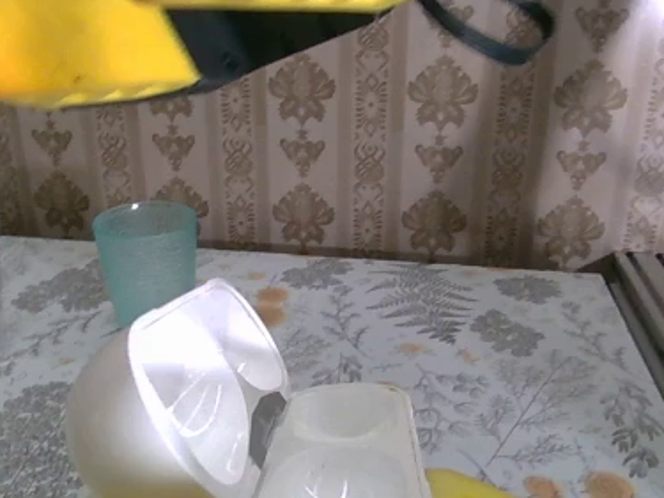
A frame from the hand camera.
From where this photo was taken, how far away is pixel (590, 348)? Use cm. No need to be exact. Pixel (590, 348) sits about 54 cm away.
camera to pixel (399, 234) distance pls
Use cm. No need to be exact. Looks like 75 cm.
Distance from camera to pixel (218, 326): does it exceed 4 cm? yep
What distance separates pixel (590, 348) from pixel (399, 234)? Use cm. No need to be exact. My estimate is 26 cm.
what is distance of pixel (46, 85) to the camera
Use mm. I'd estimate 161 mm.
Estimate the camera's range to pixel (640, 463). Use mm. Roughly 420 mm from the viewpoint.
